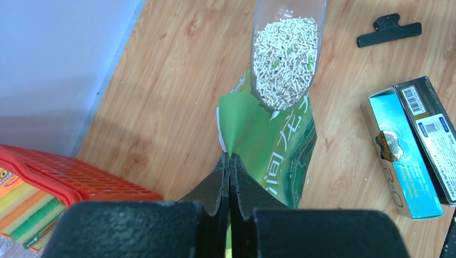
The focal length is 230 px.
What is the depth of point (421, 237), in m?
0.355
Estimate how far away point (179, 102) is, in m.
0.495
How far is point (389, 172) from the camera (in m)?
0.355
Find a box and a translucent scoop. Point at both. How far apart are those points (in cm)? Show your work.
Box: pixel (409, 181), depth ≈ 32.9 cm
Translucent scoop: pixel (289, 21), depth ≈ 19.9 cm
Gap in the image plane ≈ 26.4 cm
Depth gap = 32.9 - 19.9 = 13.0 cm
Straight-line distance = √(gap in the image plane² + depth gap²) = √(26.4² + 13.0²) = 29.4 cm
